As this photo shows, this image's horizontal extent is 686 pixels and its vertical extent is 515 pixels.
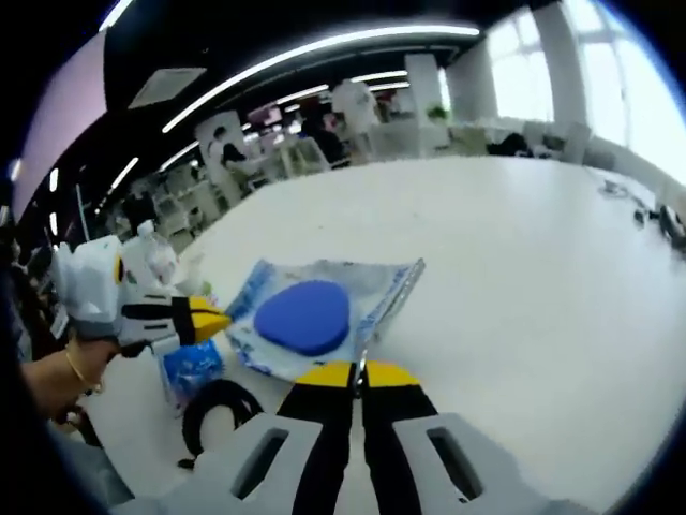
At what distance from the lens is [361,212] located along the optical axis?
1.649ft

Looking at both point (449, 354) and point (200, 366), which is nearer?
point (449, 354)

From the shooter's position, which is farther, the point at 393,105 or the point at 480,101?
the point at 393,105

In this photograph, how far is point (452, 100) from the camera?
4134mm

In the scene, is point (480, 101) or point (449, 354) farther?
point (480, 101)

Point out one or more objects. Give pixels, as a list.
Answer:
- blue packet [191, 370]
- cable [220, 413]

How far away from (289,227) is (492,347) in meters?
0.473

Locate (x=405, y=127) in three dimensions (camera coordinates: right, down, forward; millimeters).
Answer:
(478, -1223, 1777)

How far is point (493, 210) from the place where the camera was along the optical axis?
1.315 ft

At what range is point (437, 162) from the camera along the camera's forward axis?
775 millimetres

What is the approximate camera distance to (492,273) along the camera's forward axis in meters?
0.266

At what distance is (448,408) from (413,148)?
2.140 m

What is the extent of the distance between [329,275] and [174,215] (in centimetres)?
321.9

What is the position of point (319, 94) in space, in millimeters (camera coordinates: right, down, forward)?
(-478, -2383, 2596)

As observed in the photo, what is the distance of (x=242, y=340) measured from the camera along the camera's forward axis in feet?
0.629

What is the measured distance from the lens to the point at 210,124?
13.272 ft

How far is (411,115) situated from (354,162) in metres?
3.497

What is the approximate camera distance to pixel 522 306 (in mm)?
210
